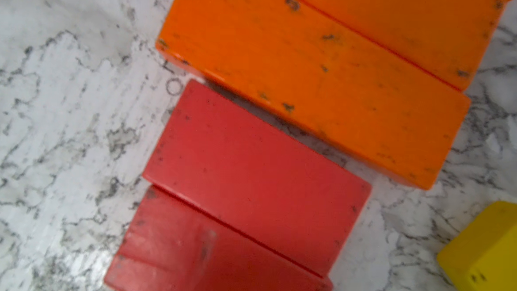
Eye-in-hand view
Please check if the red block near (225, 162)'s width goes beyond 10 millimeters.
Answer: Yes.
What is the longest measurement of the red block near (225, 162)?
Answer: 59 millimeters.
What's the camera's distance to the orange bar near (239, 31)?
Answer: 82 millimeters.
